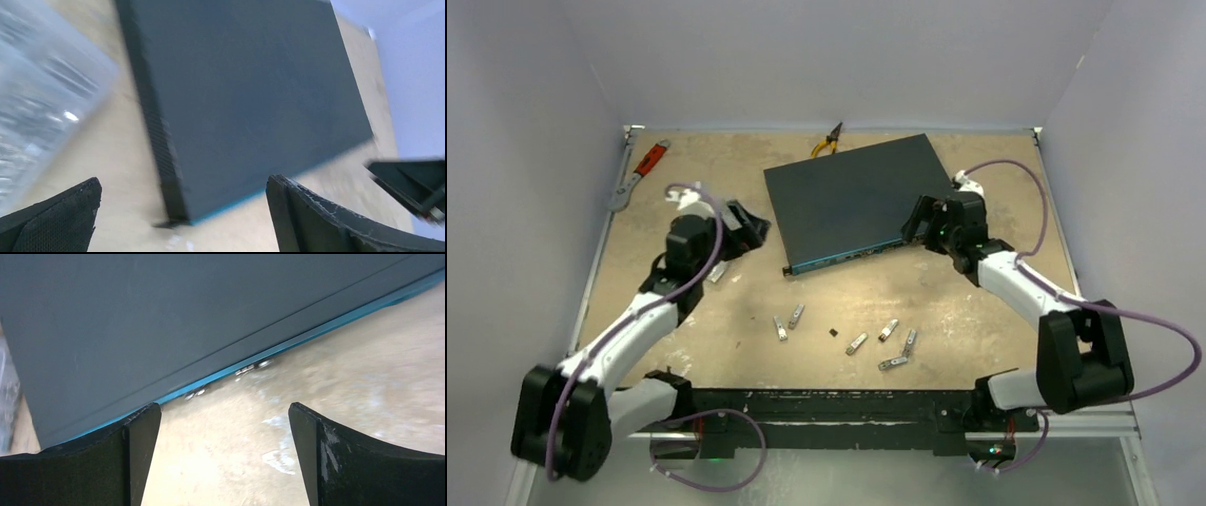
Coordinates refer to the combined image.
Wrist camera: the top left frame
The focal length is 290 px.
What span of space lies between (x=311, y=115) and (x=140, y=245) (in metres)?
0.301

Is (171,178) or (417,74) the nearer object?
(171,178)

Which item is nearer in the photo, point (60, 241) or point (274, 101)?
point (60, 241)

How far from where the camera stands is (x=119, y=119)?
0.942 feet

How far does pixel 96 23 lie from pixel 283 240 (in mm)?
284

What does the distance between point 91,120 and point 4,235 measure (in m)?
0.215

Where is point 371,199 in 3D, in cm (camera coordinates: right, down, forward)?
(30.0, 14.9, 58.9)

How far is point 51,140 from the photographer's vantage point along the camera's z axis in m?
0.239

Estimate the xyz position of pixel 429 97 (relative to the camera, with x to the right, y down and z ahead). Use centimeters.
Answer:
(50.1, -6.9, 72.0)

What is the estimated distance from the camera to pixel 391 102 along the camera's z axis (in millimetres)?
788

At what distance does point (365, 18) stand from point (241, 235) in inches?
26.39

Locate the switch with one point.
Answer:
(237,91)

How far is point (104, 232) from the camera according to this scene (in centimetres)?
25.2

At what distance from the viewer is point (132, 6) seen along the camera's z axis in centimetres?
28.2

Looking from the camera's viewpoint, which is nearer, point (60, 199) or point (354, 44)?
point (60, 199)

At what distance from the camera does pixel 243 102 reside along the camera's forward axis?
0.348 m

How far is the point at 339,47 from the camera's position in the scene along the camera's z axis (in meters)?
0.551

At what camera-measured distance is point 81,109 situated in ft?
0.792
